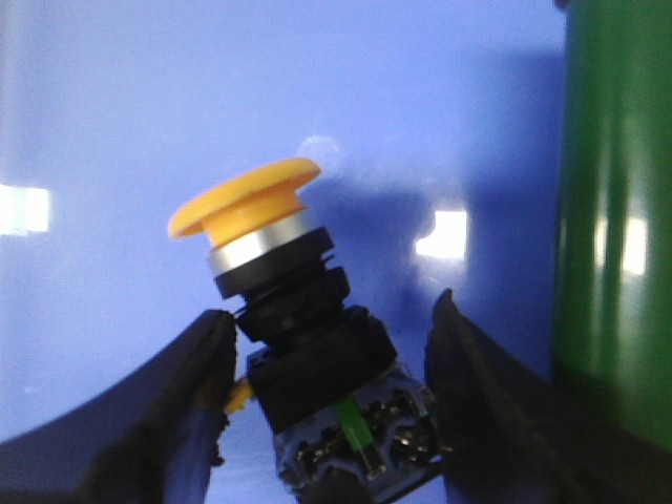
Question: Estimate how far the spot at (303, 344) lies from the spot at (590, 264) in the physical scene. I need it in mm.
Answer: approximately 60mm

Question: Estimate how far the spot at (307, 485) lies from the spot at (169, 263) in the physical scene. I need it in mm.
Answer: approximately 91mm

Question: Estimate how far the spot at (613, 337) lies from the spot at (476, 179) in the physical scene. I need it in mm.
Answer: approximately 75mm

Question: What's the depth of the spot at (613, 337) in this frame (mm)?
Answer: approximately 96mm

